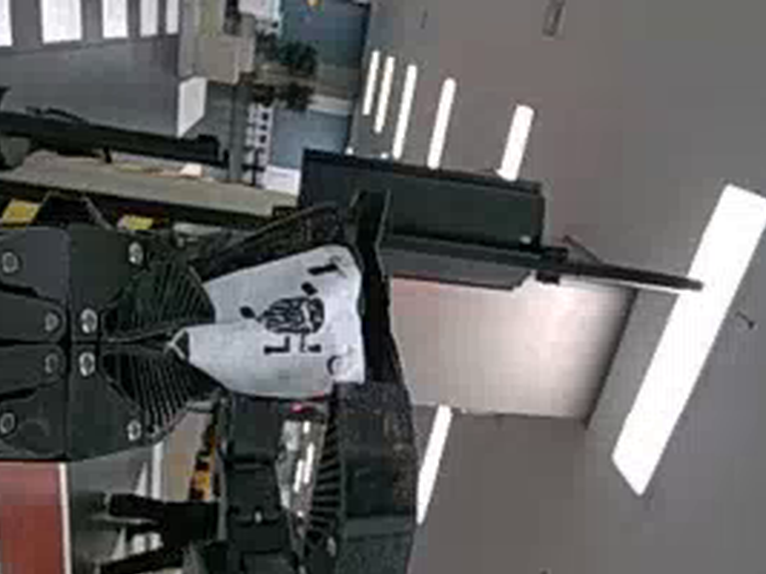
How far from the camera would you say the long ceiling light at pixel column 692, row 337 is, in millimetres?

The long ceiling light at pixel column 692, row 337 sits about 2345 millimetres away.

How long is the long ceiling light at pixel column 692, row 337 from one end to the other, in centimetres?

It's about 123.7 centimetres long.

